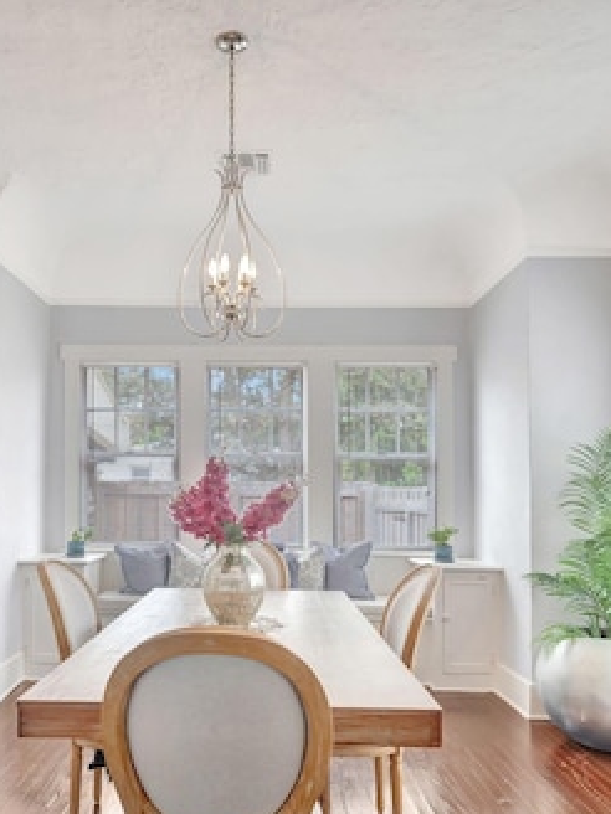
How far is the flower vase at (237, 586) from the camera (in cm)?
246.7
